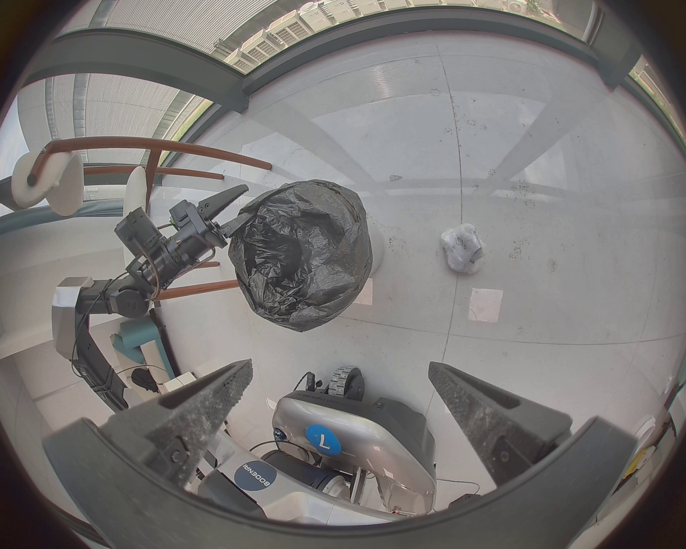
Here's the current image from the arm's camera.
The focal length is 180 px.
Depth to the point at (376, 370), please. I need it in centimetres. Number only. 54.6
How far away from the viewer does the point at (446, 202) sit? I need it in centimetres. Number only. 38.6
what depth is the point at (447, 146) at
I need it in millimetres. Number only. 353
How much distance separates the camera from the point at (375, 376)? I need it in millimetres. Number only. 550
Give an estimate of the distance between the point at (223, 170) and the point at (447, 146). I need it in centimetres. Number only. 92.0
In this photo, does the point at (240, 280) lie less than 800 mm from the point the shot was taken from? Yes
